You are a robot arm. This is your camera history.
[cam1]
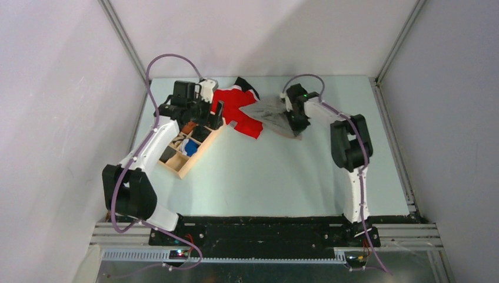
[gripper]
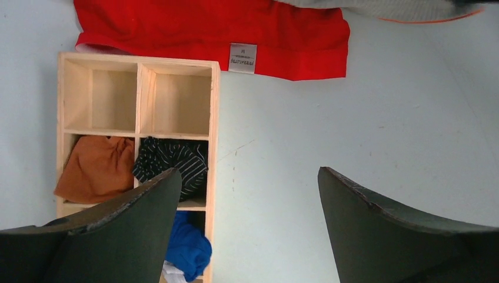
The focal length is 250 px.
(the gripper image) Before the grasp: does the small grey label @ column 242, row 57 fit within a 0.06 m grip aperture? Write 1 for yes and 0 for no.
1
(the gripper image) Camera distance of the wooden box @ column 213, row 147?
0.270 m
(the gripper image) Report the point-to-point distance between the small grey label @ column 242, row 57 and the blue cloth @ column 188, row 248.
0.222 m
